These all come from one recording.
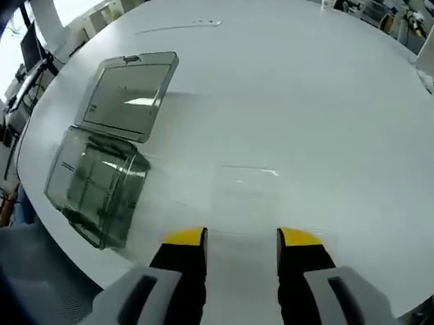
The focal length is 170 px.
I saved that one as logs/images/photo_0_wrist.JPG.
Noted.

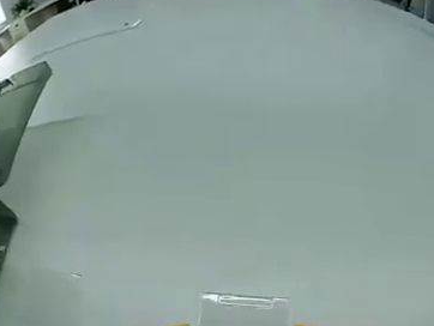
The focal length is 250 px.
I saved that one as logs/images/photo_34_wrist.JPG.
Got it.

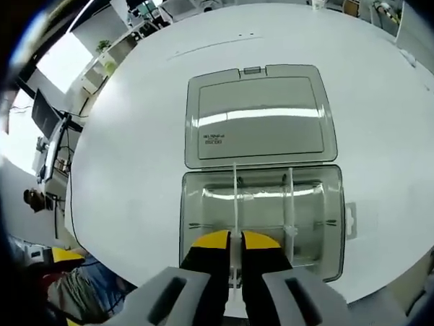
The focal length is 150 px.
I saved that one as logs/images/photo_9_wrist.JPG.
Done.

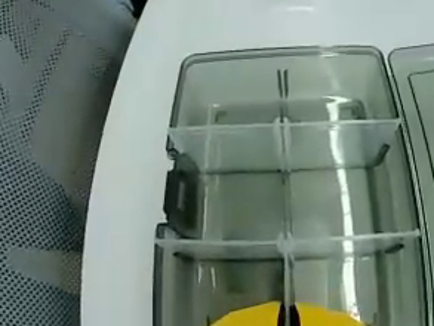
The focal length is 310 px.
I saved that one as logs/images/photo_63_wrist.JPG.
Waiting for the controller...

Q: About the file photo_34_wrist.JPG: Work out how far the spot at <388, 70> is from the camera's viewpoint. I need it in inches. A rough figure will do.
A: 11 inches.
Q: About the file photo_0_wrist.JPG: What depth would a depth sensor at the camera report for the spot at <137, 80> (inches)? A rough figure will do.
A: 8 inches.
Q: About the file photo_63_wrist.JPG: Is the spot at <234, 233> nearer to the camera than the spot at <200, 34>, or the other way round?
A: The spot at <234, 233>.
